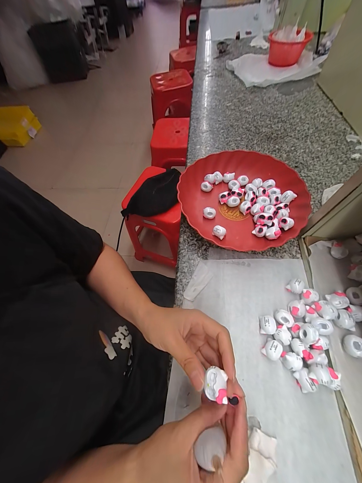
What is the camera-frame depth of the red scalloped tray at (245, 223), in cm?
36.5
